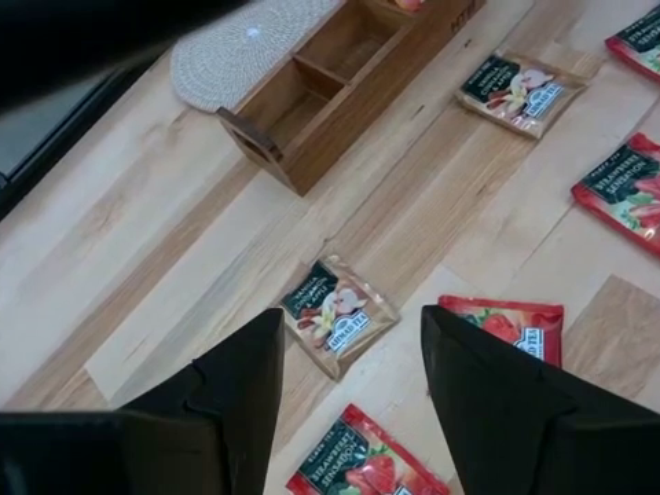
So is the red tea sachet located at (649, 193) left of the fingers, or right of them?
Right, judging by the image.
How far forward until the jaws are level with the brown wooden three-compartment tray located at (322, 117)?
Around 0.251 metres to go.
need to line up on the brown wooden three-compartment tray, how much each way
0.005 metres to the left and 0.036 metres up in the gripper's own frame.
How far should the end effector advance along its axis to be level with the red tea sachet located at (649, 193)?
Looks like 0.180 metres.
